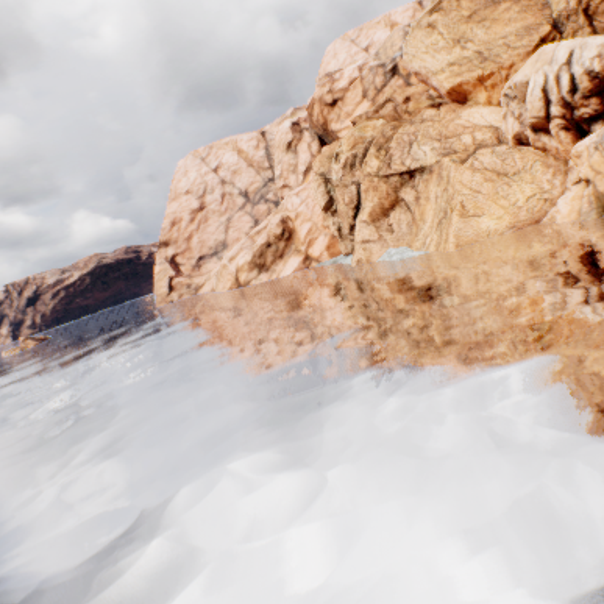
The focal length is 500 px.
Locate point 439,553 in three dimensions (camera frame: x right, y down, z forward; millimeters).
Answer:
(2498, 4425, 9783)

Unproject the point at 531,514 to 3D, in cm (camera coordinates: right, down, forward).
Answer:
(425, 381, 984)

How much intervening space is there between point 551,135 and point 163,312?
180 ft

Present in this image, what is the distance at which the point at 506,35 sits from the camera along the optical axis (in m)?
44.2

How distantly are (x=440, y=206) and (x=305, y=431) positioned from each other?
3382 centimetres

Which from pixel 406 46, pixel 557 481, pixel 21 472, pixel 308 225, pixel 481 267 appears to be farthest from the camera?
pixel 308 225

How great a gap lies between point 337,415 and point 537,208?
1222 inches

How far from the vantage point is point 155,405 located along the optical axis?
1033 inches

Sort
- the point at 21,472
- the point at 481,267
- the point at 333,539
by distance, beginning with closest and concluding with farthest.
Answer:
the point at 333,539 → the point at 21,472 → the point at 481,267

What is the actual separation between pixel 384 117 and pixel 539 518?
57.4m

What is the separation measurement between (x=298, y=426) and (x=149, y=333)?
41.8m

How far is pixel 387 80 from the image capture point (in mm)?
66910

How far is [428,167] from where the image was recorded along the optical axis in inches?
1961

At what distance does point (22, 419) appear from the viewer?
3397 centimetres

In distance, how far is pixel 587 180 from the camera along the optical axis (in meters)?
34.5

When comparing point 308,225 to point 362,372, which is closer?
point 362,372

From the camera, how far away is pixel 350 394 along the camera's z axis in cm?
1856

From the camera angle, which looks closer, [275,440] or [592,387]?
[592,387]

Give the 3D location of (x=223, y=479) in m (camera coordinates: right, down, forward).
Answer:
(-2.25, 5.03, 15.58)

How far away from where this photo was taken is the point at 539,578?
8509 mm

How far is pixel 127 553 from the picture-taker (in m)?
13.6

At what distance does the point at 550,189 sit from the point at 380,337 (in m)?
25.9
